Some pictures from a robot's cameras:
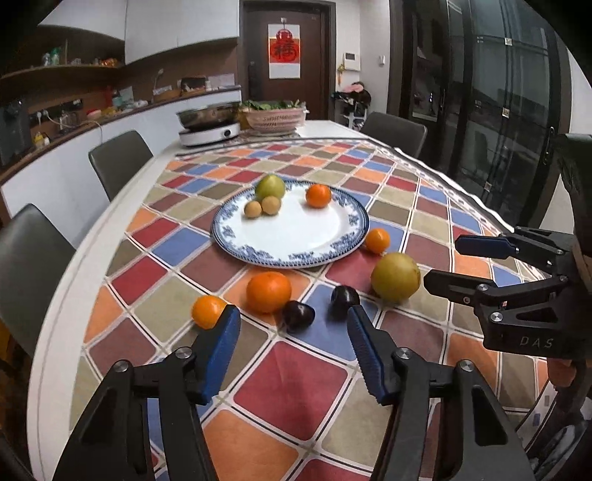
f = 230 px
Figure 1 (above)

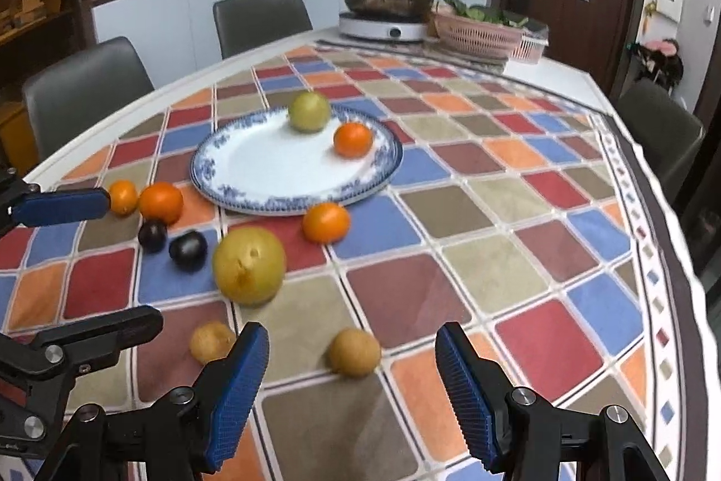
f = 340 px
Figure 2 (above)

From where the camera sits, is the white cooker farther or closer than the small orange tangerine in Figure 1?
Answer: farther
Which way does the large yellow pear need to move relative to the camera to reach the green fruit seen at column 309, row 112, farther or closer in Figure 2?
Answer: farther
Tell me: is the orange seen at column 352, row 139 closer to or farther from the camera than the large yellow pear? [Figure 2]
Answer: farther
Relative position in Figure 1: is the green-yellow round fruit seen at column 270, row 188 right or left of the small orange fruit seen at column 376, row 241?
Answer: left
